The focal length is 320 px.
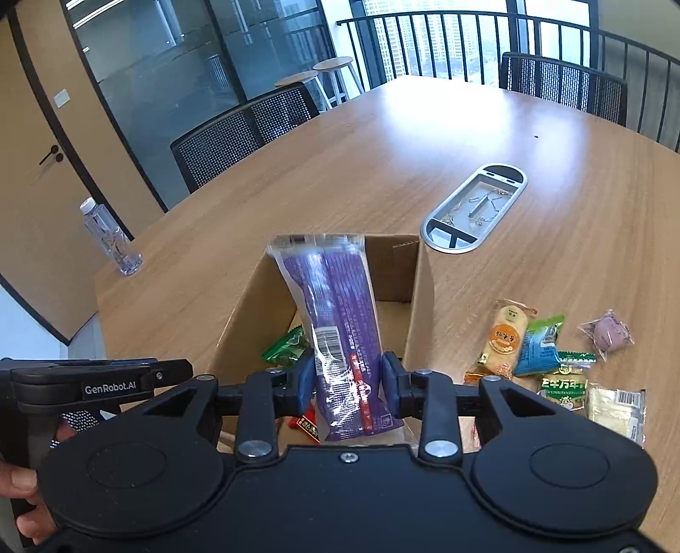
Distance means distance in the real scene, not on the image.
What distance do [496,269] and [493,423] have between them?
0.33 meters

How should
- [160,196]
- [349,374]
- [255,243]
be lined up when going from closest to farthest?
[349,374]
[255,243]
[160,196]

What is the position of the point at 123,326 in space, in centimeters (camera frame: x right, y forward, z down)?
(-38.9, 44.4, 7.6)

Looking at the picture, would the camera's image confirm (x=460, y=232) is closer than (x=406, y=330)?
No

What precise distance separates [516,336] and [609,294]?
163mm

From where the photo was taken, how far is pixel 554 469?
44mm

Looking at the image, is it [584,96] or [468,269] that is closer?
[468,269]

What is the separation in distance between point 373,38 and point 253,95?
94.1 centimetres

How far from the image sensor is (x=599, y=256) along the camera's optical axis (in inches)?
12.95

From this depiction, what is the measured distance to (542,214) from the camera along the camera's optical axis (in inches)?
15.76

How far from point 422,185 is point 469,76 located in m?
1.58

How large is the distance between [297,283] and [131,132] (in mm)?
2011

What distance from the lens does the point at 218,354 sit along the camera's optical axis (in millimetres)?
239

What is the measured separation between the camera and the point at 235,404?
0.282 ft

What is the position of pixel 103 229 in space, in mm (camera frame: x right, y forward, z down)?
(-464, 464, -98)

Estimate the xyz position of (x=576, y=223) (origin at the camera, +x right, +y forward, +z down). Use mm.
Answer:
(335, 375, -87)

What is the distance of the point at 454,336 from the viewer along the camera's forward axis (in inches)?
12.48

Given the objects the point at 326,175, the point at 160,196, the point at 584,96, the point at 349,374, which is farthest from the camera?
the point at 160,196

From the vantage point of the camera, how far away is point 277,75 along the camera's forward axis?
6.198ft

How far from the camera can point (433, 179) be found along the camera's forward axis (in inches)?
19.93

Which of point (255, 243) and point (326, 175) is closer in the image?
point (255, 243)

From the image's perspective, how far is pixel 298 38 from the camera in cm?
183.4

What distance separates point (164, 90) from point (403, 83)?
148.8cm
